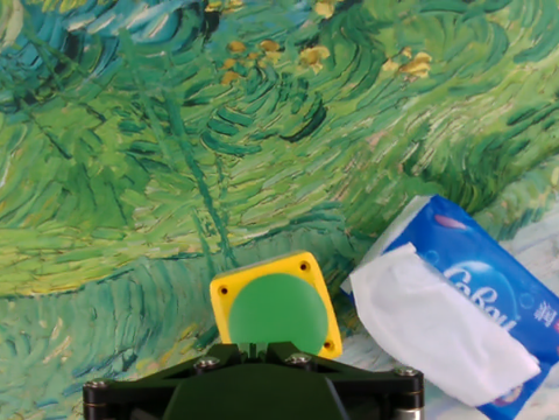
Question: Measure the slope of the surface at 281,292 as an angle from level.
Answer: 8°.

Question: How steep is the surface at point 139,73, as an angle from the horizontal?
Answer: 0°.

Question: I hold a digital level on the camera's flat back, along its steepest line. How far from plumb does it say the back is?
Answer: 86°.

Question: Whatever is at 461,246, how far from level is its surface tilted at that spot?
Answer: 9°.

